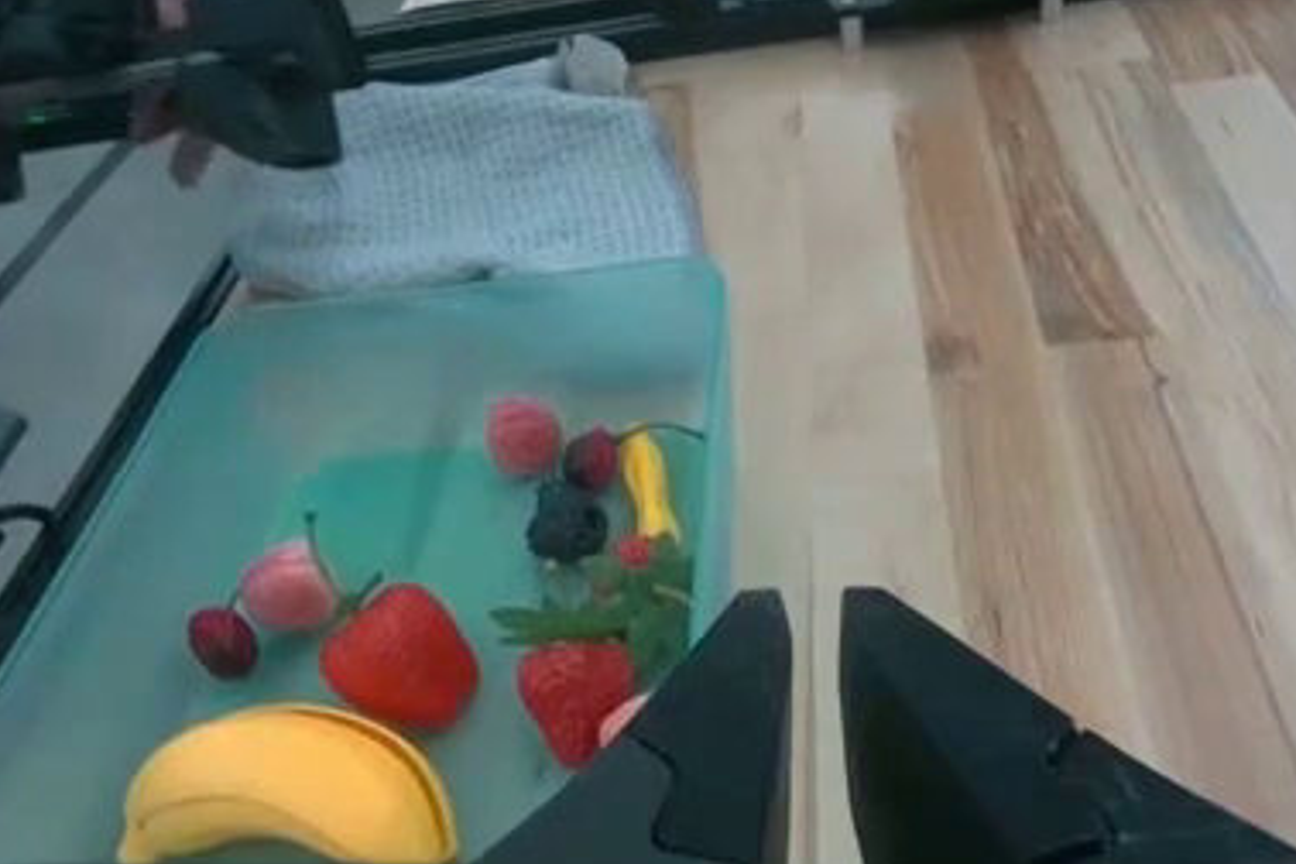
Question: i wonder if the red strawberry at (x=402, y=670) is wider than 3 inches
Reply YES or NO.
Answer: NO

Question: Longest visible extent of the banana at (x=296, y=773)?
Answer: 3.3 inches

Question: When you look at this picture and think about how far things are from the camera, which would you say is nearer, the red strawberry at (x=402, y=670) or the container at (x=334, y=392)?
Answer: The red strawberry

